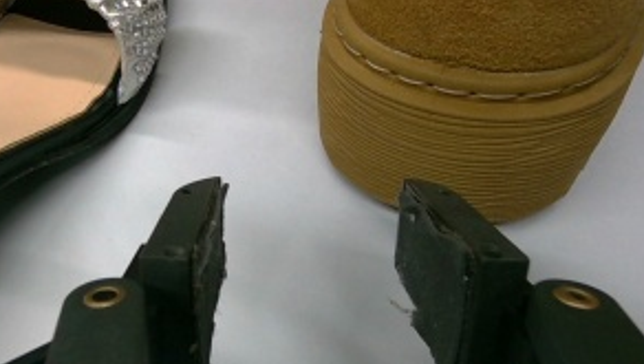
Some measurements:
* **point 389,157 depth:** 133 millimetres
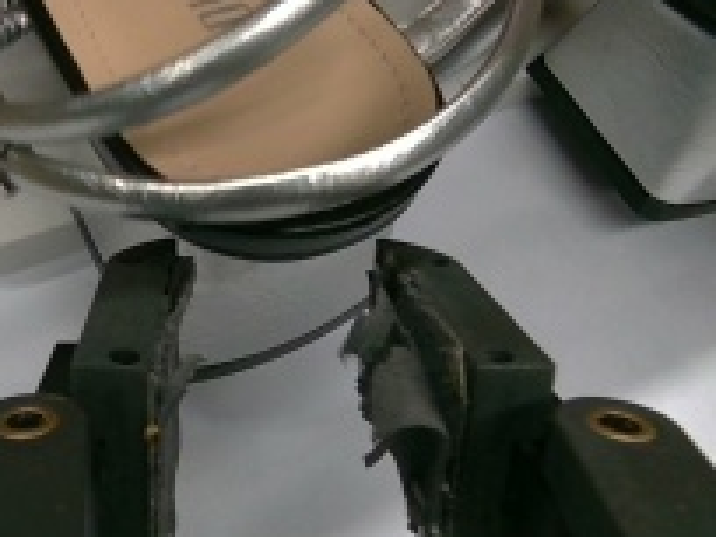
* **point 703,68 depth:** 163 millimetres
